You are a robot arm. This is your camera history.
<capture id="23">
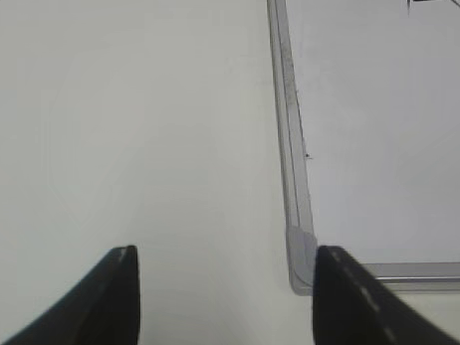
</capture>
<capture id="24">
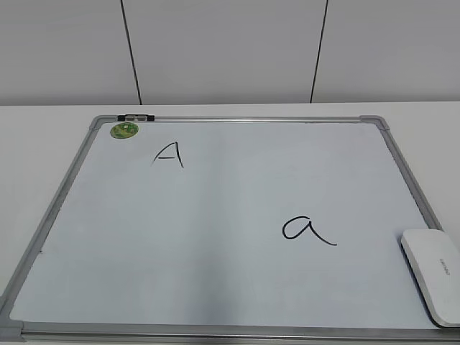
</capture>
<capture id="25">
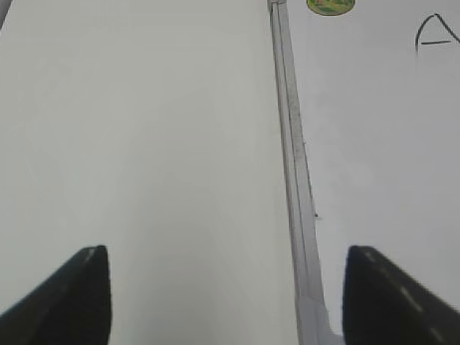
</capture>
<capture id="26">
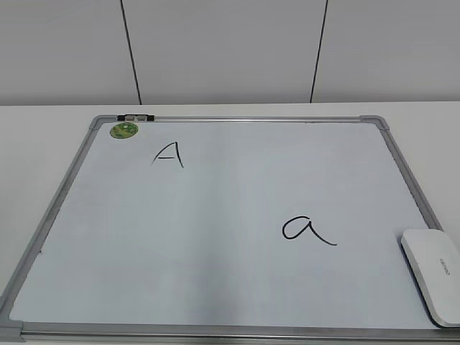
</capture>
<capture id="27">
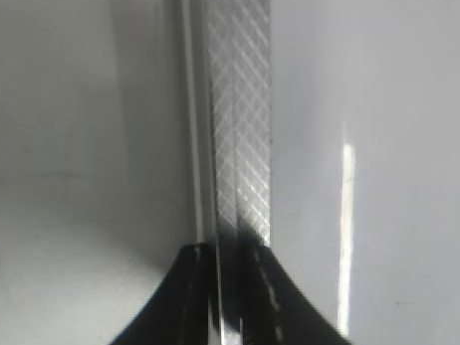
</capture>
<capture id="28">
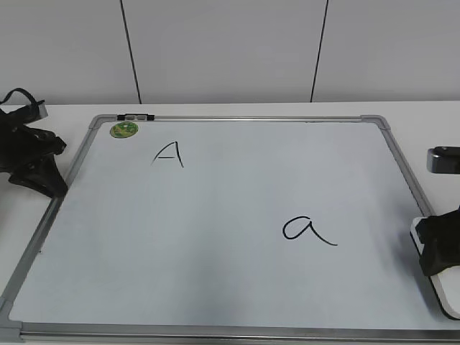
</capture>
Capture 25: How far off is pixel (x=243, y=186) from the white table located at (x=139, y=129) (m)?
0.126m
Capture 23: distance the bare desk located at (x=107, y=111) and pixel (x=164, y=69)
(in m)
0.075m
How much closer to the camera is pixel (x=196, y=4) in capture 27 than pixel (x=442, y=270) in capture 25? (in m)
0.288m
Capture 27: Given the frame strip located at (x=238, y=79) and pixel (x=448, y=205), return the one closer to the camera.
the frame strip located at (x=238, y=79)
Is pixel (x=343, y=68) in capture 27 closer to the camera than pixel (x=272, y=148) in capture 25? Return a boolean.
true
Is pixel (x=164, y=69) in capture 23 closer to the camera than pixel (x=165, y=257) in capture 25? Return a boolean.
false
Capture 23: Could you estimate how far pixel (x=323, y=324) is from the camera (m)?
0.112m
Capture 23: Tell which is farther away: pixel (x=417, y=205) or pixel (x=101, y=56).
pixel (x=101, y=56)
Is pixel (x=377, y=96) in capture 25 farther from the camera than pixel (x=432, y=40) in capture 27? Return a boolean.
true
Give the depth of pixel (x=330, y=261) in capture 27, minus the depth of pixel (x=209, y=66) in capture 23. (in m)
-0.357m
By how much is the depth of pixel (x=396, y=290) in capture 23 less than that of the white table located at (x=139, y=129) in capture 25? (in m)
0.131m
